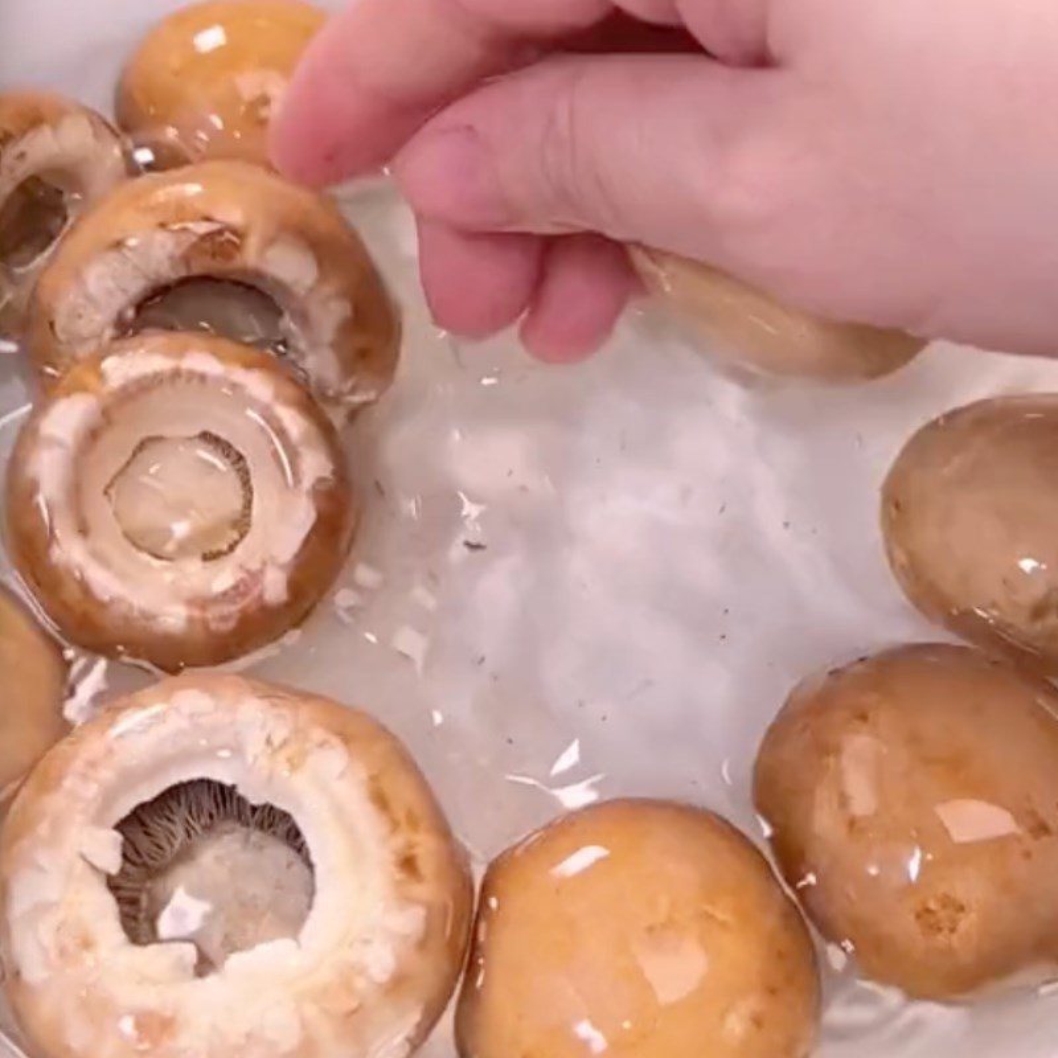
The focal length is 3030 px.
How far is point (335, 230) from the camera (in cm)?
38.9
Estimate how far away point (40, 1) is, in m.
0.412
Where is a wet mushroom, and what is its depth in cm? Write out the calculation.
Location: (222, 278)
Edge pixels: (56, 254), (392, 302)
Size in the image = sqrt((392 - 56)^2 + (302 - 254)^2) = 339 px
Real size ≈ 4.3 cm
Distance = focal length * real size / size in the image = 3030 * 4.3 / 339 = 38.4 cm
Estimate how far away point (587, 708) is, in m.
0.401
